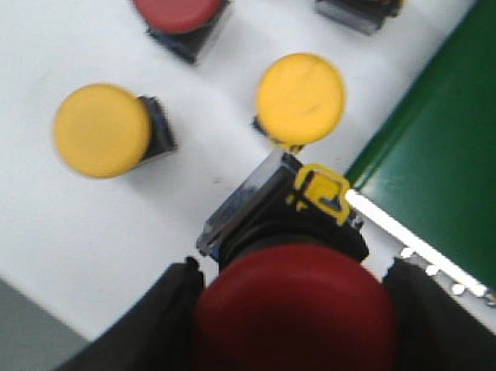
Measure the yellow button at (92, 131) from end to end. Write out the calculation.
Real size ≈ 3.7 cm
Edges: (54, 131), (149, 131)
Size in the image = 149 − 54 = 95 px
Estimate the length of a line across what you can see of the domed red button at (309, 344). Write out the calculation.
Real size ≈ 3.7 cm
Edges: (192, 344), (395, 344)
Size in the image = 395 − 192 = 203 px
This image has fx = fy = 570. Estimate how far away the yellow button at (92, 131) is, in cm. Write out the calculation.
Distance = focal length × real size ÷ size in the image = 570 × 3.7 ÷ 95 = 22.2 cm
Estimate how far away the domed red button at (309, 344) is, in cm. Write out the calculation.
Distance = focal length × real size ÷ size in the image = 570 × 3.7 ÷ 203 = 10.4 cm
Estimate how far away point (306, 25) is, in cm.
31.0
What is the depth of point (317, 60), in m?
0.240
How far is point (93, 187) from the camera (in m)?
0.306
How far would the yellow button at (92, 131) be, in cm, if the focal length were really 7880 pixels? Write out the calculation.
Distance = focal length × real size ÷ size in the image = 7880 × 3.7 ÷ 95 = 306.9 cm
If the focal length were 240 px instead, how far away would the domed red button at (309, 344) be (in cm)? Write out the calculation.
Distance = focal length × real size ÷ size in the image = 240 × 3.7 ÷ 203 = 4.4 cm
